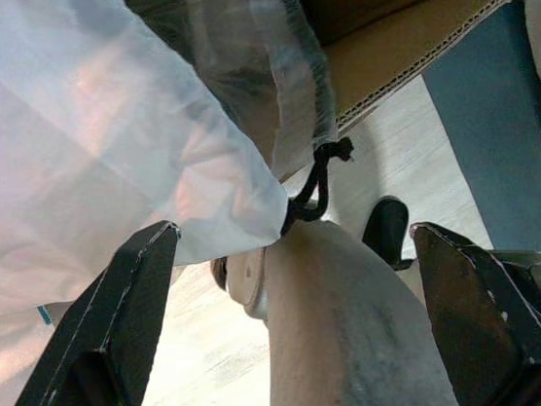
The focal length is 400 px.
Input: The point at [253, 347] is how far from the camera in cm? Just the number.
Output: 66.3
Input: Is the point at [471, 389] more than 20 centimetres from where the picture was taken?
Output: Nope.
Input: Compared with the point at [161, 249], is the point at [375, 161] closer to the camera?
Output: Nope.
